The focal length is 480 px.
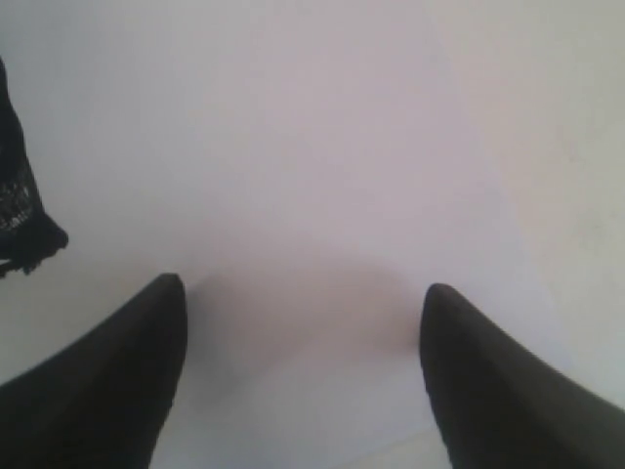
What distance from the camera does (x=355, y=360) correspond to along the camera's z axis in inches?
5.10

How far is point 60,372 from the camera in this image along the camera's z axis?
0.075m

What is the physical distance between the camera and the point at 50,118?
136 millimetres

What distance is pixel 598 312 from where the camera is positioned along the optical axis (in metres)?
0.133

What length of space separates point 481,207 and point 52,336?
12.2cm

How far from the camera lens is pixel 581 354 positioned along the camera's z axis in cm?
13.2

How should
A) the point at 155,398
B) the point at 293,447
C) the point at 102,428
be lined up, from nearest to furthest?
the point at 102,428, the point at 155,398, the point at 293,447

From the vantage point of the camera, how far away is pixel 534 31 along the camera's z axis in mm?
144

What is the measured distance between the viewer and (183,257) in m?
0.132

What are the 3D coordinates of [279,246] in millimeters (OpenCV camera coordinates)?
(-9, 9, 133)

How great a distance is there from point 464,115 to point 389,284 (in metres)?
0.054

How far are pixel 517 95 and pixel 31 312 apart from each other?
14.7cm

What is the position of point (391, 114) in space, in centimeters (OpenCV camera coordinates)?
(2.3, -2.9, 13.9)

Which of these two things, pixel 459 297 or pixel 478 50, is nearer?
pixel 459 297

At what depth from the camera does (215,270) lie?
5.18 inches

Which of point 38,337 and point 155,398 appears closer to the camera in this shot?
point 155,398

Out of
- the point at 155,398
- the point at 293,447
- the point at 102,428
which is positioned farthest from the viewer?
the point at 293,447

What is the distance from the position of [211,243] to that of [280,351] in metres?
0.035

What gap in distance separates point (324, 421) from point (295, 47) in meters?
0.104

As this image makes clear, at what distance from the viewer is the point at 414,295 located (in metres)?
0.132

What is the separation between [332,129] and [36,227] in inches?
3.36

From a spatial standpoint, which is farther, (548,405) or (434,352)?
(434,352)

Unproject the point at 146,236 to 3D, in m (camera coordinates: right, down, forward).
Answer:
(-0.045, 0.006, 0.132)
